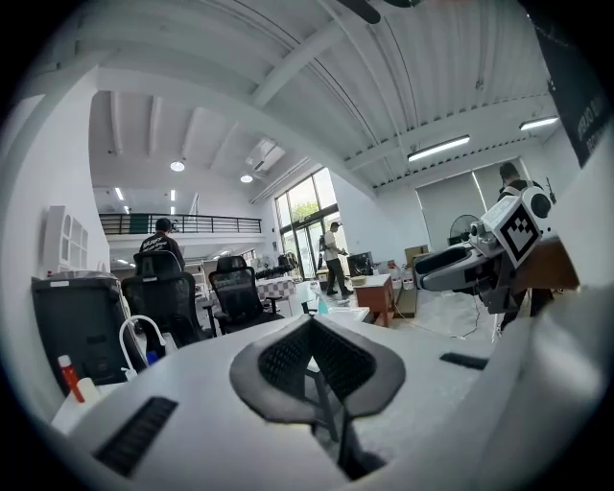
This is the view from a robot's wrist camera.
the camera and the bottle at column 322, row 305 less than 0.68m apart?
no

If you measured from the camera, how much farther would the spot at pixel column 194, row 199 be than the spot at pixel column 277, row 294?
3.58m

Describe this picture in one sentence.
A fisheye view past a dark gripper shows a bright, high-ceilinged workspace with office chairs, a few people and a white and black robotic arm on the right.

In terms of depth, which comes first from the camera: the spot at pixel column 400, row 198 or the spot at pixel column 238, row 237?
the spot at pixel column 400, row 198

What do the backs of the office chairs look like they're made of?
They look like black mesh.

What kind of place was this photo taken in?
It looks like an indoor office or workshop with white walls and a high ceiling.

